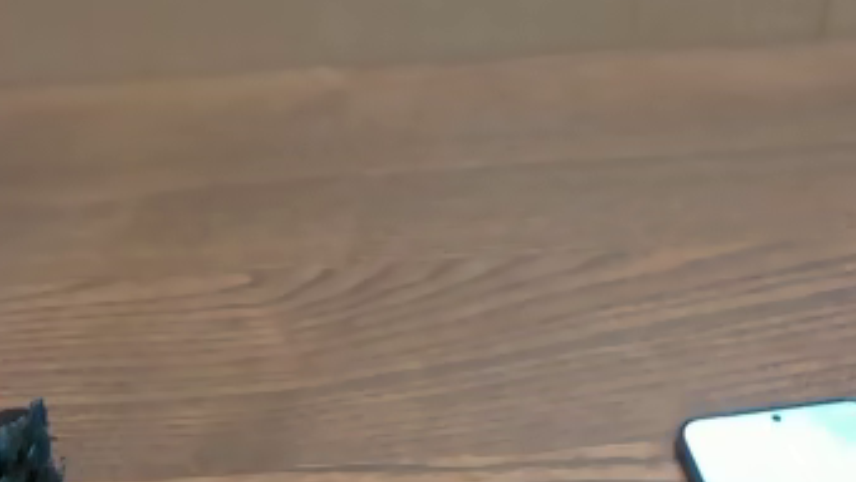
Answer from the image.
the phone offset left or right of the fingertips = 119 mm to the right
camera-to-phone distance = 286 mm
